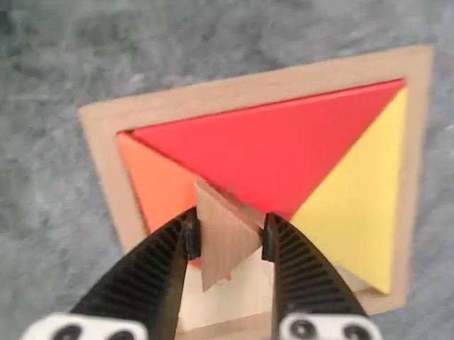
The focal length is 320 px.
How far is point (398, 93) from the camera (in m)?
0.129
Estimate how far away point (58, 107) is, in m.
0.119
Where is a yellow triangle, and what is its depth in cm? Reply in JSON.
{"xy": [347, 216], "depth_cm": 14.7}
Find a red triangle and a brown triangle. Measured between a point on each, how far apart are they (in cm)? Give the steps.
Red triangle: at (268, 154), depth ≈ 12.9 cm
Brown triangle: at (230, 235), depth ≈ 12.0 cm
Offset across the image ≈ 3.4 cm
Depth offset = 12.9 - 12.0 = 0.9 cm
Distance = √(offset across the image² + depth offset²) = √(3.4² + 0.9²) = 3.5 cm
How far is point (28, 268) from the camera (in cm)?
13.9
